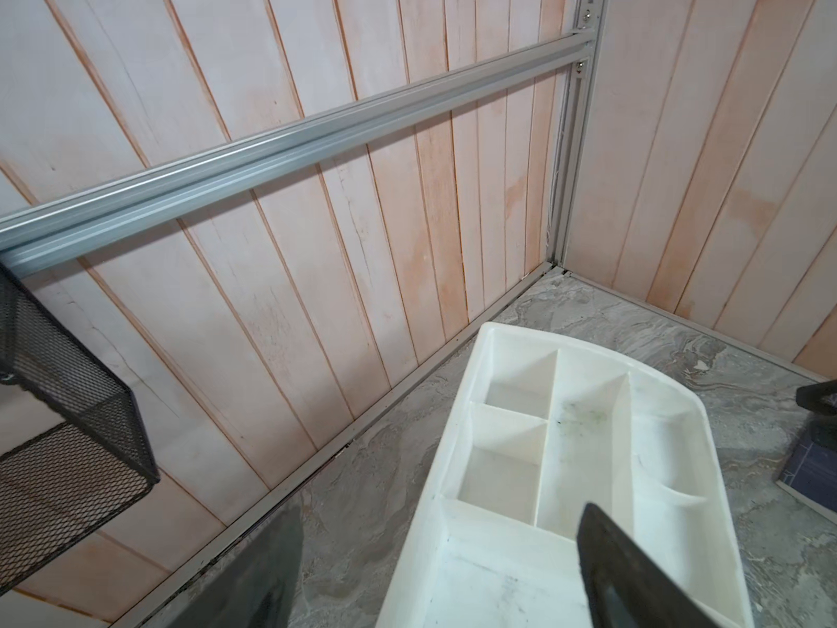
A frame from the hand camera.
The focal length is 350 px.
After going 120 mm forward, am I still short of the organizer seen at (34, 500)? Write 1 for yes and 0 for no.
0
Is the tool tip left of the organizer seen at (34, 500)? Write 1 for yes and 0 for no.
0
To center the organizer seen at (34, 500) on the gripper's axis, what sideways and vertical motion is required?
261 mm left and 110 mm down
